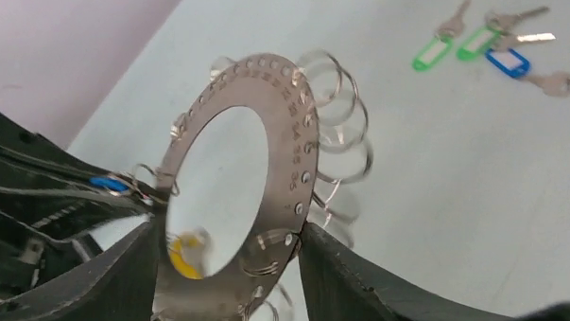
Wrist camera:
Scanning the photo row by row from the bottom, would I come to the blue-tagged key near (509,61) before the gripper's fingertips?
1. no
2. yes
1
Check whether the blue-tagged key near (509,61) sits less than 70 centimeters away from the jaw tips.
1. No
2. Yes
2
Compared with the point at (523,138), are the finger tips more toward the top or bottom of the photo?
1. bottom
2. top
1
